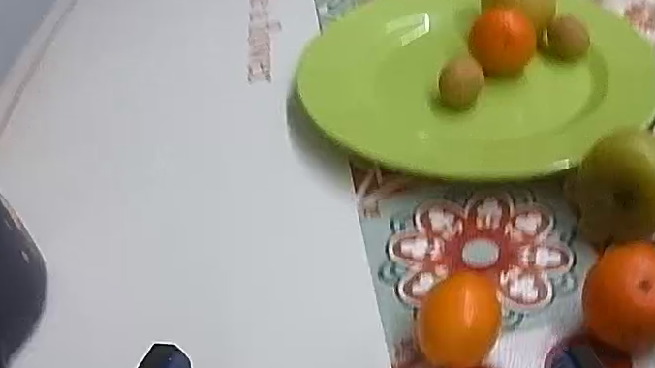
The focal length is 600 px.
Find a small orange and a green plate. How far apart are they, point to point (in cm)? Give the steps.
Small orange: at (460, 312), depth ~ 20.8 cm
Green plate: at (368, 76), depth ~ 36.3 cm
Difference across the image ~ 12.1 cm
Depth difference = 36.3 - 20.8 = 15.5 cm
Distance = sqrt(difference across the image**2 + depth difference**2) = sqrt(12.1**2 + 15.5**2) = 19.7 cm
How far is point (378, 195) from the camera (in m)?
0.30
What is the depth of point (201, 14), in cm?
48.8
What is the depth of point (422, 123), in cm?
32.7
